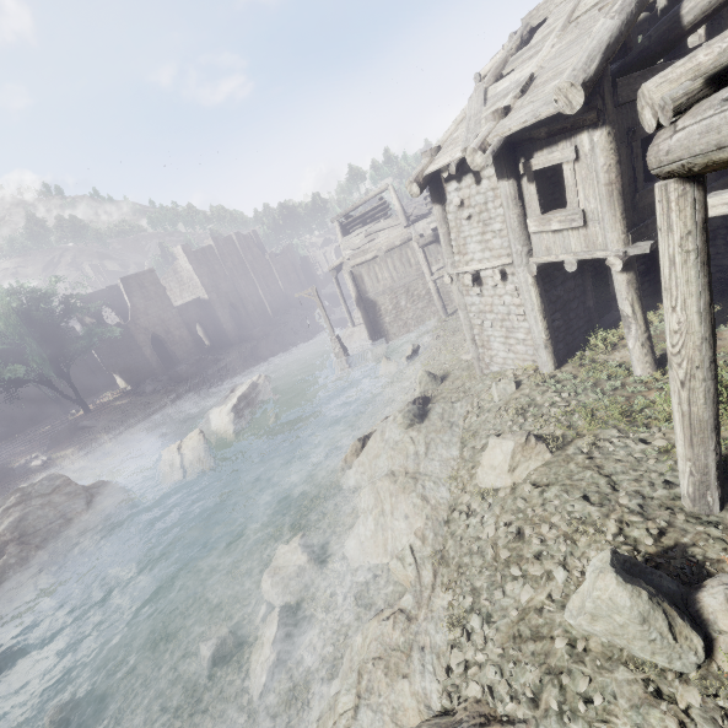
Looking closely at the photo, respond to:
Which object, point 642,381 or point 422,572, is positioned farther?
point 642,381

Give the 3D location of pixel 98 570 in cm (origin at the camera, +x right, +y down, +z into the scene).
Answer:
(-994, 772, 1510)

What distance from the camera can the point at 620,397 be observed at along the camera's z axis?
25.9 ft

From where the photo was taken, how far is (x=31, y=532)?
1541cm

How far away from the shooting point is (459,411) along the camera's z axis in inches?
456

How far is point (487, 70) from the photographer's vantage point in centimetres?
1337

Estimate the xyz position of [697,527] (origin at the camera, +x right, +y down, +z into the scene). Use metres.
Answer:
(4.22, 2.05, 4.93)

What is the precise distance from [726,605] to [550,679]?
1942 millimetres

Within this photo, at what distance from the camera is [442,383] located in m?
14.8

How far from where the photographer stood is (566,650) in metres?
4.51

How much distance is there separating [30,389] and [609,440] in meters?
51.8

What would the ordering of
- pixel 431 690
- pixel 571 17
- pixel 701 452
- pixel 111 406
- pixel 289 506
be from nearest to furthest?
pixel 701 452 < pixel 431 690 < pixel 571 17 < pixel 289 506 < pixel 111 406

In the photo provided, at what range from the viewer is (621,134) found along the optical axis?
23.2 feet

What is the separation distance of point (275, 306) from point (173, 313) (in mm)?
17279

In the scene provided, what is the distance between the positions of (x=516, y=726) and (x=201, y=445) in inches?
728

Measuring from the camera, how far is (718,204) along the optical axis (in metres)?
7.88

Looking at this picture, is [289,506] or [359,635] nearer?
[359,635]

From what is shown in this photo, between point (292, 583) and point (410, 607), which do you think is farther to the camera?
point (292, 583)

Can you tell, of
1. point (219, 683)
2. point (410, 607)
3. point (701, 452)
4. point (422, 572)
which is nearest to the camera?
point (701, 452)

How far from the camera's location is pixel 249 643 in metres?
8.57

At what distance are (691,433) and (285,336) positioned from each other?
149 ft

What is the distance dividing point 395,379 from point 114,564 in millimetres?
13298

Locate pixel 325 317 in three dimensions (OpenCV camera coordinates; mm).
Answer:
(-2494, -3127, 25955)
